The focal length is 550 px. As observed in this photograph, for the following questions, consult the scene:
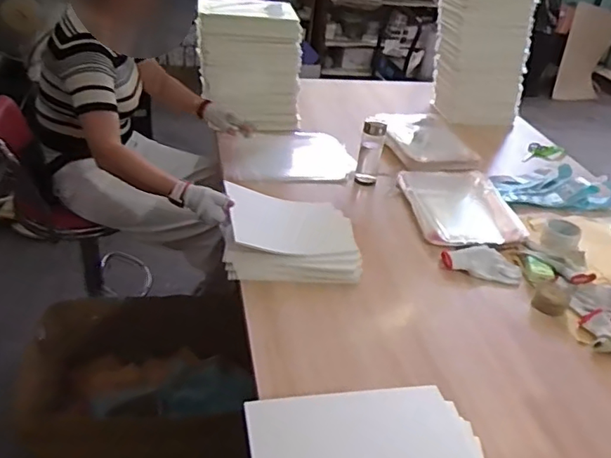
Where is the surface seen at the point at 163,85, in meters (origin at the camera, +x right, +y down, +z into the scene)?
(-0.436, -0.440, 1.673)

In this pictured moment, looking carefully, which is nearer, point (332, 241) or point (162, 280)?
point (332, 241)

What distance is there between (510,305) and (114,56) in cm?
107.7

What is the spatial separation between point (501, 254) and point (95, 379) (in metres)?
1.120

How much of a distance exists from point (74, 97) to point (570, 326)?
1174mm

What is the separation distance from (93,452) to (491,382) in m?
1.087

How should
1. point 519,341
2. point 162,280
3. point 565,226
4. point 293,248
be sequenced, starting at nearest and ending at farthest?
point 519,341 < point 293,248 < point 565,226 < point 162,280

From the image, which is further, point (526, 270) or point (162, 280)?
point (162, 280)

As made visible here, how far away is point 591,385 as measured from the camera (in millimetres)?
1028

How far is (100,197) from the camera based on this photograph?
1383mm

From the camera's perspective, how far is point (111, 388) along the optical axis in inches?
59.93

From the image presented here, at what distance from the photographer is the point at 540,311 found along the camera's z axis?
3.839ft

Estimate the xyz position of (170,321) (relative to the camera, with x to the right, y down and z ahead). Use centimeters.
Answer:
(-40.8, 27.9, 164.8)

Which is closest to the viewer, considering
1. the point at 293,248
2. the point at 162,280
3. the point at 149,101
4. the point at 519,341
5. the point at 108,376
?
the point at 519,341

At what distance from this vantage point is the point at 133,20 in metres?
1.596

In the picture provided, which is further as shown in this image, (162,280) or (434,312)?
(162,280)

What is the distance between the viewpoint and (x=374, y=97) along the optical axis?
86.76 inches

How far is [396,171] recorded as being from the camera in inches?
61.98

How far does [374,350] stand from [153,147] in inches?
36.44

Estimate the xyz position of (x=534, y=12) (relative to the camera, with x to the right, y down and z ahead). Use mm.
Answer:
(748, -706, 1786)

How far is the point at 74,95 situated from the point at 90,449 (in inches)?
37.16

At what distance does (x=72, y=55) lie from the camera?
1.213 meters

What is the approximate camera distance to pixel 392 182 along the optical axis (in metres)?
1.562
